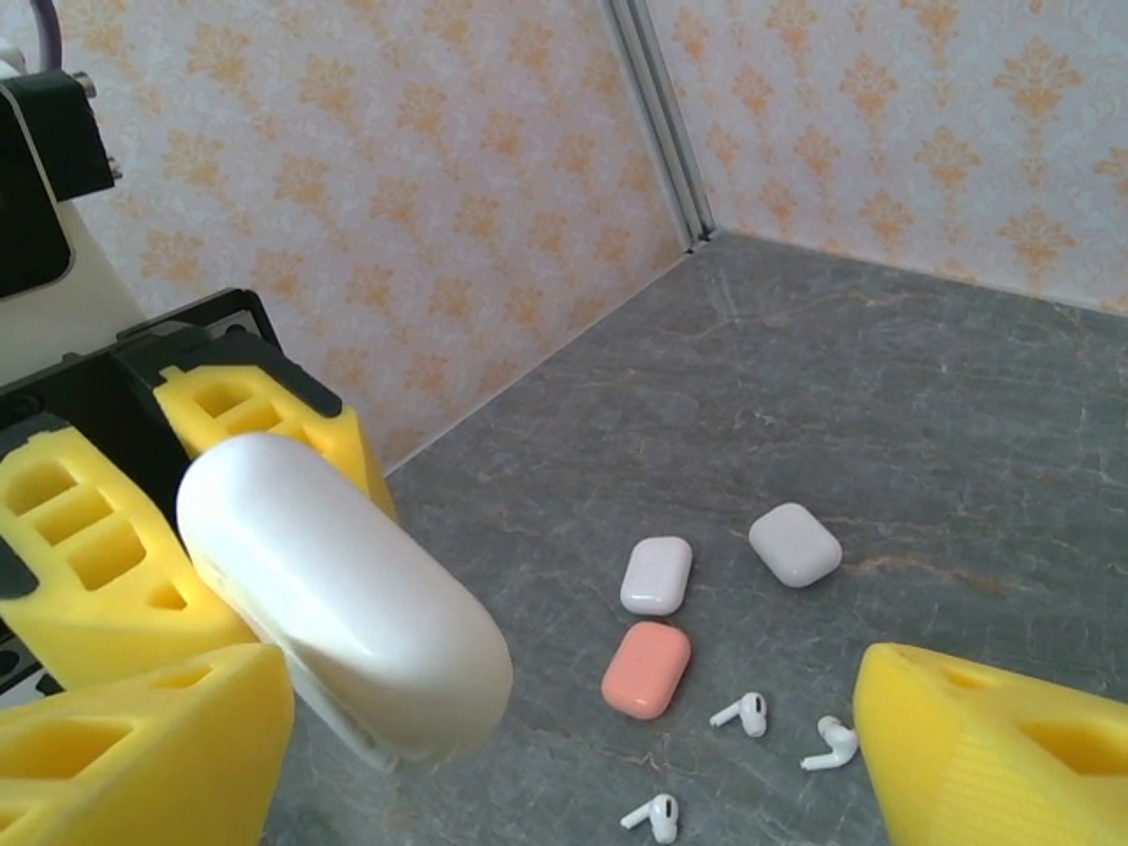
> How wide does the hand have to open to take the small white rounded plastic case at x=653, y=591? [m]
It measures about 0.041 m.
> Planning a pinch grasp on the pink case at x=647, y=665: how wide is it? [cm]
Somewhere near 4.2 cm.
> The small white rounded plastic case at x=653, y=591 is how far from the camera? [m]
I'd say 0.460 m.
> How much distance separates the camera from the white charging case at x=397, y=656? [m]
0.091 m from the camera.
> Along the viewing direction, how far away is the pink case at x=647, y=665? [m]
I'd say 0.420 m.
